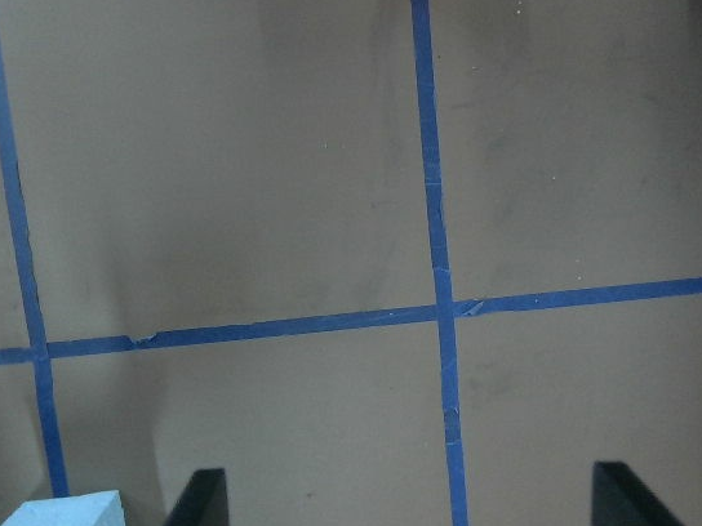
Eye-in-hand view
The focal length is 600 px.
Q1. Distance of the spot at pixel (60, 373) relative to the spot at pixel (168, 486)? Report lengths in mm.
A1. 96 millimeters

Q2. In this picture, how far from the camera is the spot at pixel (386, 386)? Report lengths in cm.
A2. 36.5 centimeters

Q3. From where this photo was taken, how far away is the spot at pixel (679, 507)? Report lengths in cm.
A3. 37.7 centimeters

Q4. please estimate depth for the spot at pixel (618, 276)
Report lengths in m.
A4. 0.355 meters

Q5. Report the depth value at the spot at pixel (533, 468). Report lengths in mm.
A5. 373 millimeters

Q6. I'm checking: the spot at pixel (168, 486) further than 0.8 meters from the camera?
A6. No

